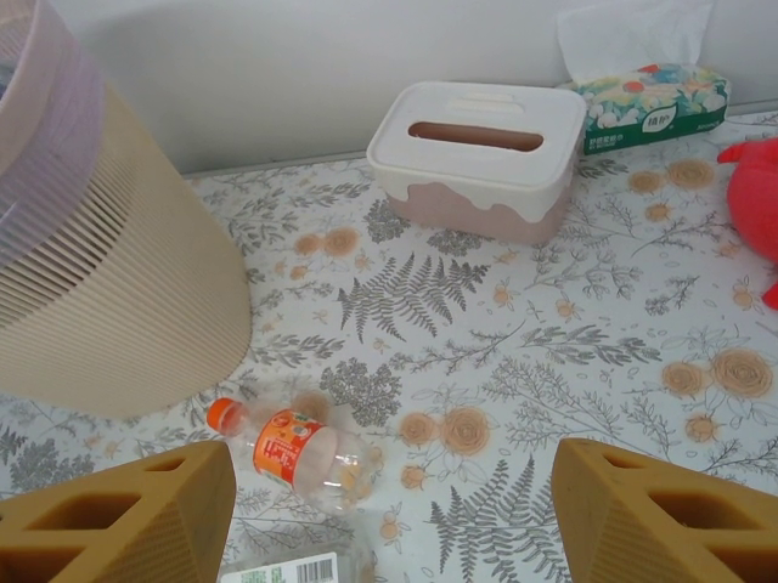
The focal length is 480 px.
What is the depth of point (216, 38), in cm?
54.3
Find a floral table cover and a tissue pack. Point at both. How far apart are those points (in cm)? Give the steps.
Floral table cover: pixel (468, 351), depth ≈ 43.3 cm
Tissue pack: pixel (658, 102), depth ≈ 44.1 cm
Offset in the image plane ≈ 29.1 cm
Depth offset = 44.1 - 43.3 = 0.8 cm
Distance = √(offset in the image plane² + depth offset²) = √(29.1² + 0.8²) = 29.1 cm
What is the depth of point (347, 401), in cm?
44.2
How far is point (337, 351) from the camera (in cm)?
47.1
